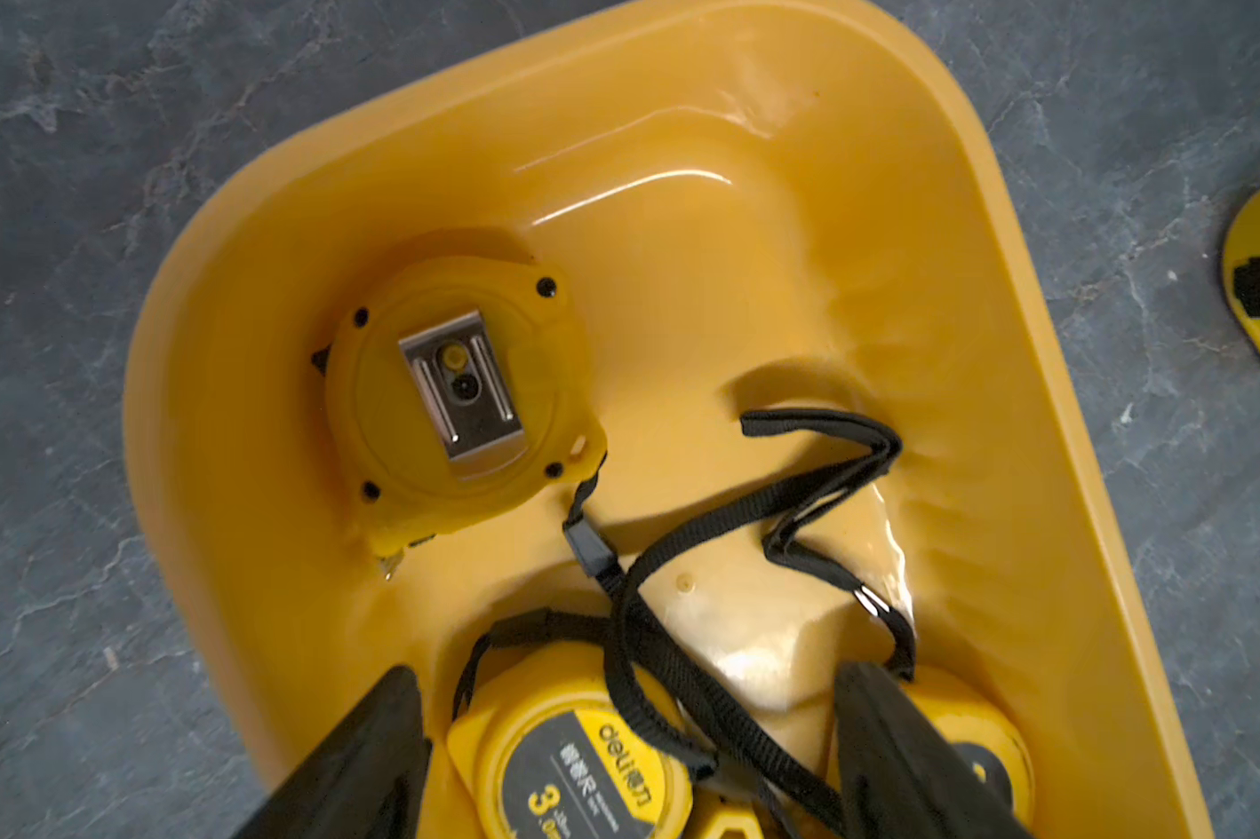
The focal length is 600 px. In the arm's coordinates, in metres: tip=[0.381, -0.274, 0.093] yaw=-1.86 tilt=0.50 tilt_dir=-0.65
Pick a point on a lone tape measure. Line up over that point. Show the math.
Lone tape measure: at (465, 394)
Spot straight below the gripper: (573, 566)
Gap right in the picture: about -0.027 m
Gap up in the picture: about 0.045 m
Picture right, in the arm's axes = (cos(yaw), sin(yaw)) = (cos(-1.86), sin(-1.86)) = (-0.285, -0.958)
Picture up, in the arm's axes = (-sin(yaw), cos(yaw)) = (0.958, -0.285)
Move = gap right * picture right + gap up * picture up = -0.027 * (-0.285, -0.958) + 0.045 * (0.958, -0.285) = (0.051, 0.013) m
New position = tip + move = (0.381, -0.274) + (0.051, 0.013) = (0.432, -0.261) m
Distance to move = sqrt(0.051^2 + 0.013^2) = 0.053 m
Lined up before moving (within 0.02 m)? 0.053 >= 0.02, so no
